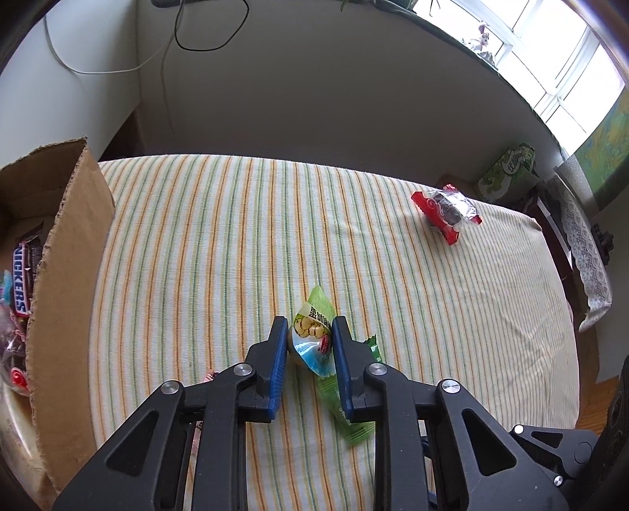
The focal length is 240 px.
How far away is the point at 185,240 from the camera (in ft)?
0.458

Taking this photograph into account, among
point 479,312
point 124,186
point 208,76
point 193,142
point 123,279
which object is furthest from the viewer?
point 193,142

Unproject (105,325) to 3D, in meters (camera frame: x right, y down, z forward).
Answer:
(-0.121, 0.038, 0.102)

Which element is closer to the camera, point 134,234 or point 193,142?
point 134,234

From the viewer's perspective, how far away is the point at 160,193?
0.149 metres

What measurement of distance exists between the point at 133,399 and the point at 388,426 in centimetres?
12.8

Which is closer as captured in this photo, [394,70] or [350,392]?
[350,392]

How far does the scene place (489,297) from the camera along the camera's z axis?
0.189m

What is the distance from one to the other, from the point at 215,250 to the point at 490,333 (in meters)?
0.239

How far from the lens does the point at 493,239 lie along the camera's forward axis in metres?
0.232

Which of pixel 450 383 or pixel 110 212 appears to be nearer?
pixel 450 383

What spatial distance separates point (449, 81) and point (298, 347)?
2.217 ft

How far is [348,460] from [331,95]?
0.613 m

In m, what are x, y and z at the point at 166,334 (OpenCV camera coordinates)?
(-0.080, 0.040, 0.113)

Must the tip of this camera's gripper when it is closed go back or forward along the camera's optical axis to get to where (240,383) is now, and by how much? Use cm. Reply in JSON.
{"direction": "back", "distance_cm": 5.9}

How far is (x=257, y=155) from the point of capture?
597 mm

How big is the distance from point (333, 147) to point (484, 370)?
2.007ft

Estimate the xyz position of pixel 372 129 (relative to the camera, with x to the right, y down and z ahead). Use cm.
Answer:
(16.4, -34.7, 55.7)

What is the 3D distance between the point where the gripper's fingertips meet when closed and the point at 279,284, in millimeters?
31

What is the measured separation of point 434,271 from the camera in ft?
0.596

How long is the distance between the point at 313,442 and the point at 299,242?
0.408ft

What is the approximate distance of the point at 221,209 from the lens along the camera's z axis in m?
0.155

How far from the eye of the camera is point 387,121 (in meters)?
0.534

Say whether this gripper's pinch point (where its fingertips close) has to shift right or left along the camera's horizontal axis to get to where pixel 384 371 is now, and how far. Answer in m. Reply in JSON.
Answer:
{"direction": "right", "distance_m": 0.026}

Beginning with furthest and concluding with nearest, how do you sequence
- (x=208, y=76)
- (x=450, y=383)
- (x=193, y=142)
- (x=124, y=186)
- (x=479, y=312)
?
(x=193, y=142)
(x=208, y=76)
(x=479, y=312)
(x=124, y=186)
(x=450, y=383)

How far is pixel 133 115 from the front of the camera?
1.302ft

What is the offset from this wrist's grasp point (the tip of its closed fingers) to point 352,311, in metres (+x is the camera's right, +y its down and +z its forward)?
(0.027, -0.003, 0.017)
